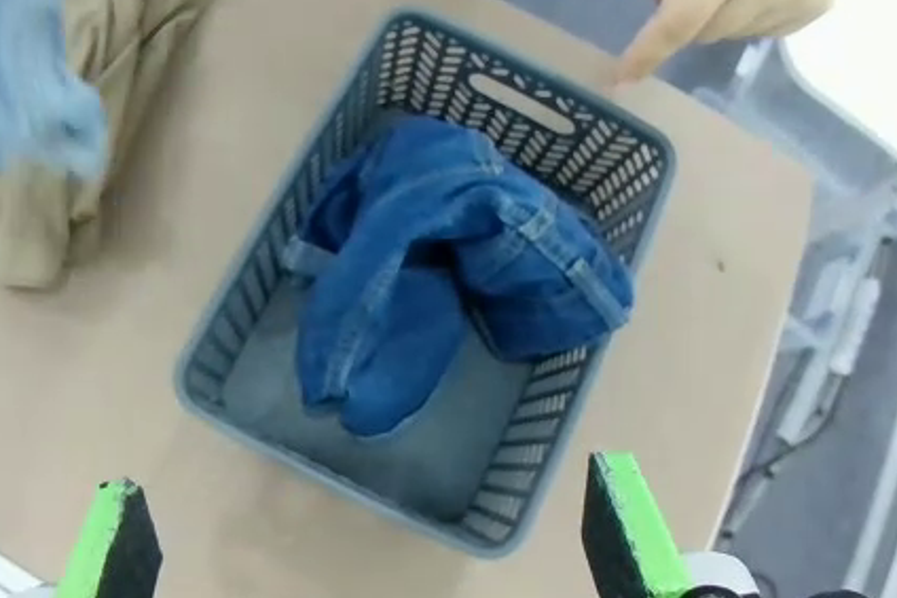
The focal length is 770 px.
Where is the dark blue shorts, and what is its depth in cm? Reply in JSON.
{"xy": [436, 284], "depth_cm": 48.2}
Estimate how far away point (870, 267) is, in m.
1.687
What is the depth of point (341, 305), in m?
0.447
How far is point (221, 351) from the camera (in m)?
0.487
